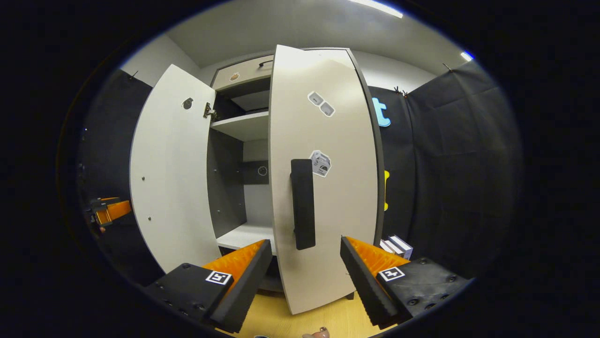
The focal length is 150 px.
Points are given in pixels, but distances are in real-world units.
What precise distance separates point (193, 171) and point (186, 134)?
11.9cm

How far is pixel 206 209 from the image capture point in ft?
1.234

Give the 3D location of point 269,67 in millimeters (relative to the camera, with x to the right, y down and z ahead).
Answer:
(-104, -399, 375)

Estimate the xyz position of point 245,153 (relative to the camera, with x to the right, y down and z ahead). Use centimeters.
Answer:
(-25.2, -9.8, 64.6)

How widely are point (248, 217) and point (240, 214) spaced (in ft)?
0.202

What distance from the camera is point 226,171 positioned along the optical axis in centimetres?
52.0

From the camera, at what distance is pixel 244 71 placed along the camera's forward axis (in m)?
0.386

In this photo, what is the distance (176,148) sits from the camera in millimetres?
274

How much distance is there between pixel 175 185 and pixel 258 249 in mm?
311

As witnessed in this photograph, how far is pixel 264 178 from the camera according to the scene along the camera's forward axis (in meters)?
0.629

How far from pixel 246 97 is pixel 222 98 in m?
0.107

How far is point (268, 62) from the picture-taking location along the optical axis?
375mm

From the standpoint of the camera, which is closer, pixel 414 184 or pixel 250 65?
pixel 250 65

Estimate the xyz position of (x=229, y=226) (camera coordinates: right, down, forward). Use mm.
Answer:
(-276, 237, 496)

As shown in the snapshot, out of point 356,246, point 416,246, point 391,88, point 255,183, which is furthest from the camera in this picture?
point 391,88

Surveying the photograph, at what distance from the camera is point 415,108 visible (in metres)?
0.907

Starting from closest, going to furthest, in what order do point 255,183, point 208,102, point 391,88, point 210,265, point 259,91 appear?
point 210,265 → point 208,102 → point 259,91 → point 255,183 → point 391,88

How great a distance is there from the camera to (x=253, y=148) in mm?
644

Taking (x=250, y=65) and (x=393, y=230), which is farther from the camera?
(x=393, y=230)

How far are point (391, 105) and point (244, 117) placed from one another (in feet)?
3.722

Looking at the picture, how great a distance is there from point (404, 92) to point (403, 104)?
0.691ft

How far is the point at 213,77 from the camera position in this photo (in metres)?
0.404

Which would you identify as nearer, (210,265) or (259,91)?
(210,265)
